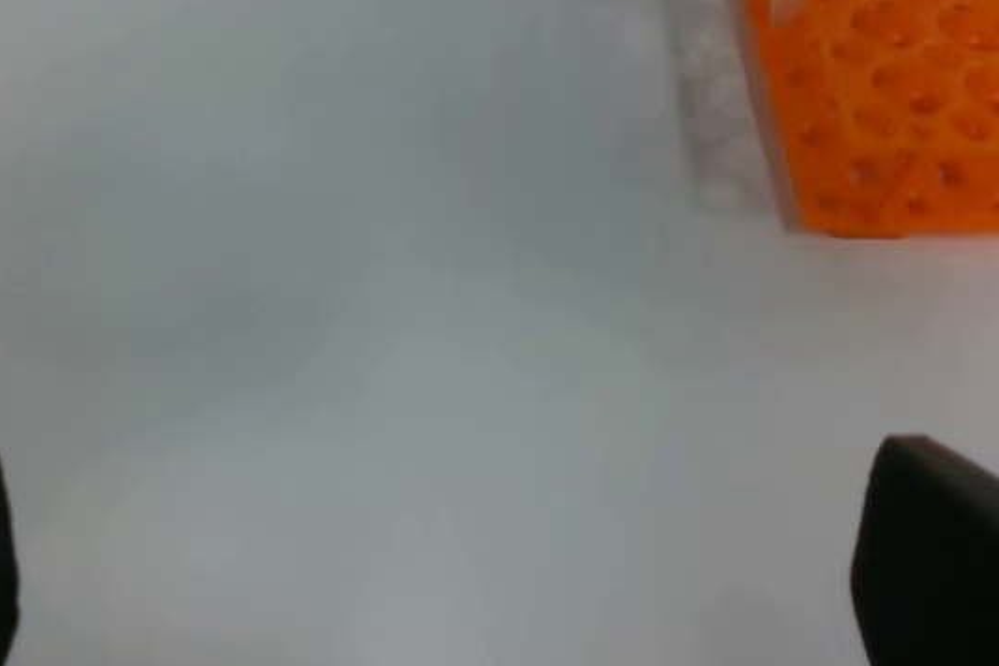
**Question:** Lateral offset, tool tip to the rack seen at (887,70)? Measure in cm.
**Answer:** Right 18.9 cm.

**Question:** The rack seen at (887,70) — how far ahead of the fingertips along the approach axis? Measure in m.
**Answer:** 0.343 m.

